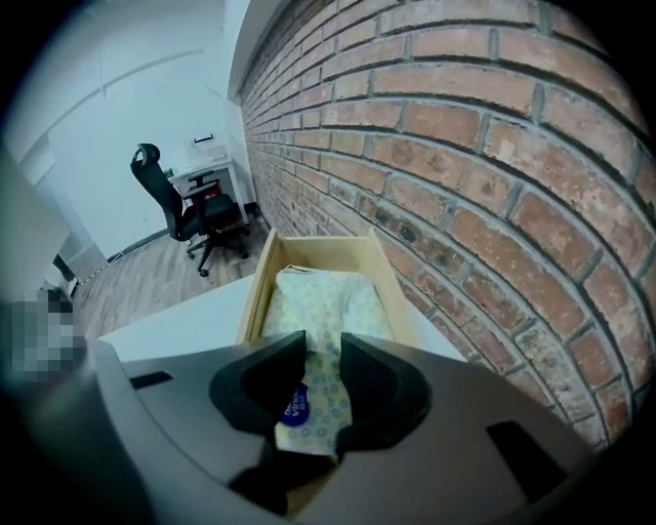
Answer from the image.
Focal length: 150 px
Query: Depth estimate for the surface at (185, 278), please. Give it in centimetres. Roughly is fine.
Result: 115
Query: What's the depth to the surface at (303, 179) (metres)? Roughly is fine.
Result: 0.52
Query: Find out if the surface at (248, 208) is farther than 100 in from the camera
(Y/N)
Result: N
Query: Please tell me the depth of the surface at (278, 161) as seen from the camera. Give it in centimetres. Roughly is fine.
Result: 68
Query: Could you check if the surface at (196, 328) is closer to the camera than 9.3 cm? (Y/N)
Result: N
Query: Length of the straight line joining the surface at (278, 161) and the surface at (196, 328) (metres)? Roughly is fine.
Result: 0.78
